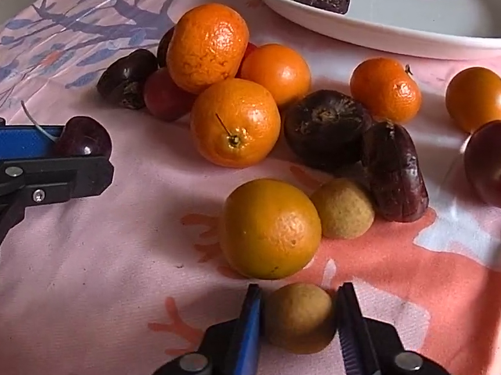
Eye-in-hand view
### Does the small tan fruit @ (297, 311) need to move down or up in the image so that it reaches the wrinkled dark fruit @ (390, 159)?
Up.

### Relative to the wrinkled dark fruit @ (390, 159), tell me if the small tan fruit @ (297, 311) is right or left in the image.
Left.

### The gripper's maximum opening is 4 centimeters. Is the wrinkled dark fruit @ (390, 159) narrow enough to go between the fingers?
Yes.

